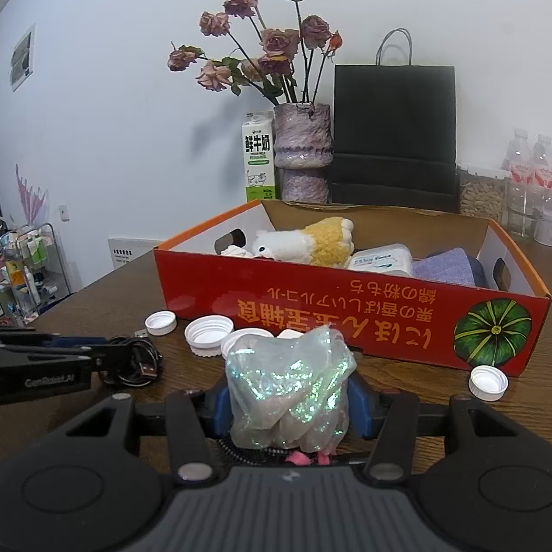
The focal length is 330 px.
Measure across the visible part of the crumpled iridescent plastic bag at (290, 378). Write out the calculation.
Actual size: about 4.6 cm
Edge pixels: (288, 338), (296, 448)
Size in pixels = sqrt((296 - 288)^2 + (448 - 338)^2) = 110 px
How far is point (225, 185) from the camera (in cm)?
89.3
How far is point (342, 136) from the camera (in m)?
0.605
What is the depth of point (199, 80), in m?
0.534
